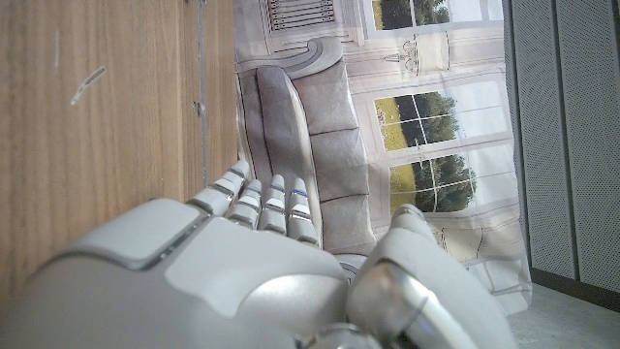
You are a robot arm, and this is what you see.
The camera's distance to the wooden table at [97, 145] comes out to 0.142 m.
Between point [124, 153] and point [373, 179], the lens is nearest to point [124, 153].
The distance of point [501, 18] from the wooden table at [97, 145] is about 1.046 m.
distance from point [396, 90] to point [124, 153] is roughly 0.676 m
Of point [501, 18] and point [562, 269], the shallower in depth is point [501, 18].
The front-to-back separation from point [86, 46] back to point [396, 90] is 0.520 m.
